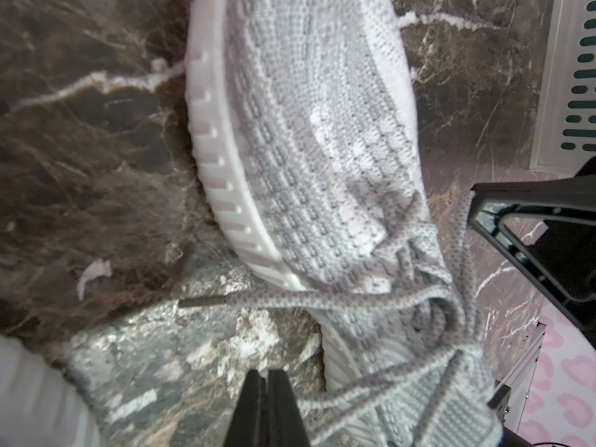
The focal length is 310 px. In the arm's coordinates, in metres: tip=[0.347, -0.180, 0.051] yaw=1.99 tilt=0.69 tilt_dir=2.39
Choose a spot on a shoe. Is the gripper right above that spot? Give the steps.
Shoe: at (302, 124)
Spot straight below the gripper: (212, 329)
Error right in the picture ≈ 0.015 m
Error up in the picture ≈ 0.073 m
Picture right, in the arm's axes = (cos(yaw), sin(yaw)) = (cos(1.99), sin(1.99)) = (-0.407, 0.913)
Picture up, in the arm's axes = (-sin(yaw), cos(yaw)) = (-0.913, -0.407)
Move = error right × picture right + error up × picture up = 0.015 × (-0.407, 0.913) + 0.073 × (-0.913, -0.407) = (-0.073, -0.016) m
Goal = tip + move = (0.347, -0.180) + (-0.073, -0.016) = (0.274, -0.196) m
Distance to move = √((-0.073)² + (-0.016)²) = 0.075 m
Lined up (within 0.02 m)? 0.075 ≥ 0.02, so no
